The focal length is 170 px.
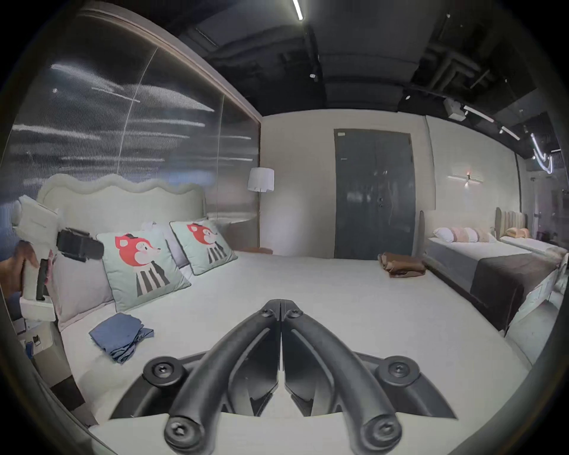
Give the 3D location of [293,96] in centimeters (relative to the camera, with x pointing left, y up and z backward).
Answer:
(-17.6, 260.4, -267.4)

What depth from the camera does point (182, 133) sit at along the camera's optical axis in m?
1.287

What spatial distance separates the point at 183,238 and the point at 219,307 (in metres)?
0.601

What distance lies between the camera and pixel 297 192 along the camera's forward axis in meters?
2.888

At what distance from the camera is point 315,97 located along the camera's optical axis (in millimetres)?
2544

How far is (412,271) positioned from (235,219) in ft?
7.130

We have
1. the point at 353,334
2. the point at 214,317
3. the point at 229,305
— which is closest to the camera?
the point at 353,334

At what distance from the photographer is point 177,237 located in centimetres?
96.7

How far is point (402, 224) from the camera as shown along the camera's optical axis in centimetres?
246.1

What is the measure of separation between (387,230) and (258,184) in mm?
2240

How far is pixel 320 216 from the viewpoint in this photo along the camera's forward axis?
9.295 ft

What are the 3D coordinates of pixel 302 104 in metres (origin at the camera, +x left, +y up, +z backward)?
(-0.340, 2.375, -2.648)

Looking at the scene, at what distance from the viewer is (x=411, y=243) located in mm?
2444

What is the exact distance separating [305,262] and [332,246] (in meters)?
1.762

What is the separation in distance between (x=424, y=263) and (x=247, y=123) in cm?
380.2

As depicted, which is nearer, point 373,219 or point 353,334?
point 353,334

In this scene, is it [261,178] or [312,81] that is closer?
[261,178]

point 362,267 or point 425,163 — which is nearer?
point 362,267

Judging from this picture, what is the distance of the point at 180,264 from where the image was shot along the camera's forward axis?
0.983 m

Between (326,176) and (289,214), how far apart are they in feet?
3.070

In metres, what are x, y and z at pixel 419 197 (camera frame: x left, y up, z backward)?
(-2.355, 0.546, -2.301)

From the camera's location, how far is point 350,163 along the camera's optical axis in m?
2.597

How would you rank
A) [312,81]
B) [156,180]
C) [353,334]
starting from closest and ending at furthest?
[353,334], [156,180], [312,81]
